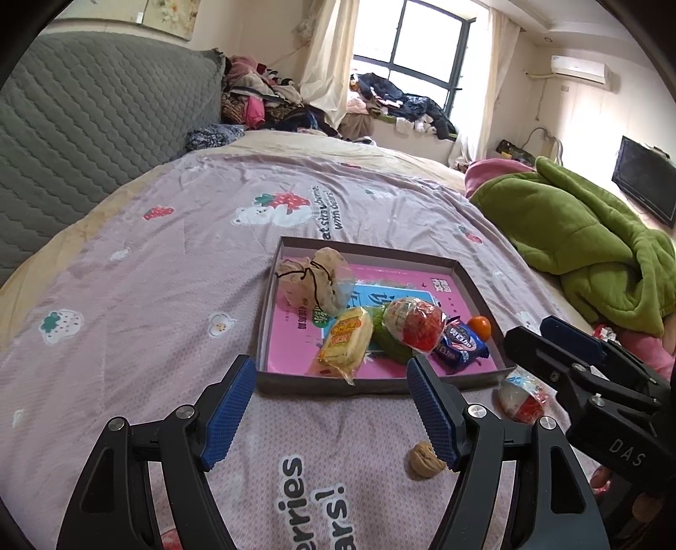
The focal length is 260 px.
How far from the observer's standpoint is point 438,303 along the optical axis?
1.194ft

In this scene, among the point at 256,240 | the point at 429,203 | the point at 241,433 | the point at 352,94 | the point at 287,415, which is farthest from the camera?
the point at 352,94

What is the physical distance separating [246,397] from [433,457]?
160mm

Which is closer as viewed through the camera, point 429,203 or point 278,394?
point 278,394

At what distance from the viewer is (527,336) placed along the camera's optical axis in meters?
0.105

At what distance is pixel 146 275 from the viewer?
0.291m

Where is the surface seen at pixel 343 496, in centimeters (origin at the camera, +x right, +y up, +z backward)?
(0.7, -16.1, -15.8)

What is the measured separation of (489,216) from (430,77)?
3.055 metres

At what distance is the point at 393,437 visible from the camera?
20.4 cm

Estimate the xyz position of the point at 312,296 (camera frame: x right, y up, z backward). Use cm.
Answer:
(-2.4, -0.7, -29.1)

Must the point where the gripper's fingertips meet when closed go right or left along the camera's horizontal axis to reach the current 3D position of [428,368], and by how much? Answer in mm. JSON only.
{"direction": "right", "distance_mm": 39}

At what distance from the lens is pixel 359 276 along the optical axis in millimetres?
378

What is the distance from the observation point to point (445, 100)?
252.8 cm

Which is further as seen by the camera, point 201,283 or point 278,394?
point 201,283

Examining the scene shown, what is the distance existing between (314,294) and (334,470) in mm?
183

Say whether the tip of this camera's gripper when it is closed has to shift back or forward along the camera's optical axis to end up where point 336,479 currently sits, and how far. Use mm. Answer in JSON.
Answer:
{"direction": "forward", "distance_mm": 38}

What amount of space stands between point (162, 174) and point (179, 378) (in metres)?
0.642

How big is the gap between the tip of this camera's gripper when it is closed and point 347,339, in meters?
0.112

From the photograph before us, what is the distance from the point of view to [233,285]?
0.313m

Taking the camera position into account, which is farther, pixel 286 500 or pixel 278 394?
pixel 278 394

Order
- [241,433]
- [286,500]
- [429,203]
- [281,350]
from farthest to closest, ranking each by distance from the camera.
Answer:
1. [429,203]
2. [281,350]
3. [241,433]
4. [286,500]

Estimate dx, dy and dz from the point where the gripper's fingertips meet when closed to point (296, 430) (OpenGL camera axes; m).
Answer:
(-0.032, -0.085, -0.070)

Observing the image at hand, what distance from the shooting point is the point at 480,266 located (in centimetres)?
47.4

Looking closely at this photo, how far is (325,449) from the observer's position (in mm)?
189

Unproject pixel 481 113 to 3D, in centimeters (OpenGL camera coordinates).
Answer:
(153.5, 184.7, -193.2)

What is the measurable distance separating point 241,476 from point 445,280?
0.396 metres

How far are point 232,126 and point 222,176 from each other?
83.6cm
